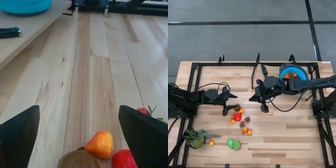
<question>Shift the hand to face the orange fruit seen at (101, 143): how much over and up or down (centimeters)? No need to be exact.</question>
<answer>3 centimeters to the right, 7 centimeters down</answer>
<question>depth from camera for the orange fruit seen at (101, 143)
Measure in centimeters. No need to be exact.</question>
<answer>17 centimeters</answer>
